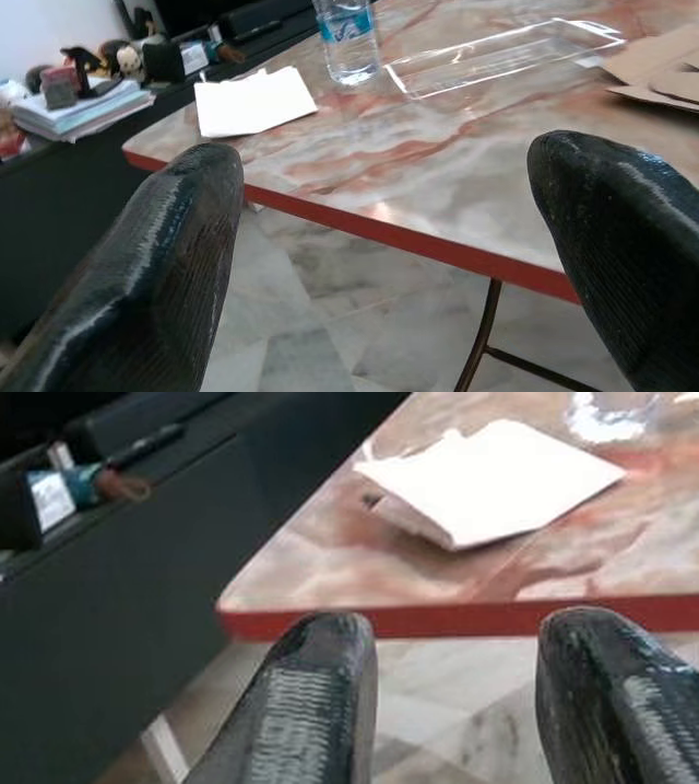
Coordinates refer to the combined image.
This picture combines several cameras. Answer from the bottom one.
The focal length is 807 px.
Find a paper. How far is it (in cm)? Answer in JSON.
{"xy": [483, 481], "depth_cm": 40.6}
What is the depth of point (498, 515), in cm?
38.0
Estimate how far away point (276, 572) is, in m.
0.422
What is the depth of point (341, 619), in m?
0.085
